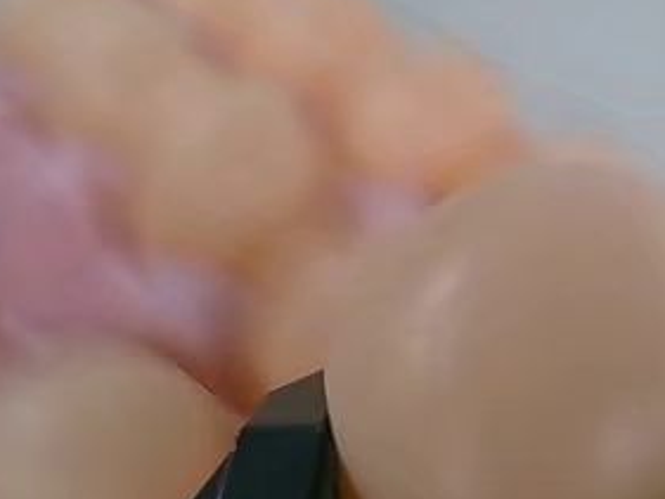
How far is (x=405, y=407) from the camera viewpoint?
0.234ft

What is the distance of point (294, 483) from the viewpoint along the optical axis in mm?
69

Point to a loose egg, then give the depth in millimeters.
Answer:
(540,417), 68 millimeters

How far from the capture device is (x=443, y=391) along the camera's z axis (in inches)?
2.78

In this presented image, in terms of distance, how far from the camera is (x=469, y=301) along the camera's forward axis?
7.3 cm

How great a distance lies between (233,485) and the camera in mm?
71

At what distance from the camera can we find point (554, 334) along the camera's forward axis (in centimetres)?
7.0

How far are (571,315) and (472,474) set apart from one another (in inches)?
0.57

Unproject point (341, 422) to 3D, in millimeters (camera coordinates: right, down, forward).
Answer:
(1, 14, 75)

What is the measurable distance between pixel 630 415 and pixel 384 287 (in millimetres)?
23

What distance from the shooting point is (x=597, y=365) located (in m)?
0.069

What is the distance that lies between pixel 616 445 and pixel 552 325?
1.0cm

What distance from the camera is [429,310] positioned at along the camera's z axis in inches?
2.90

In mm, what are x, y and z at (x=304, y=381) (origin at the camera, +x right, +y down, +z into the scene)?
(-2, 12, 85)
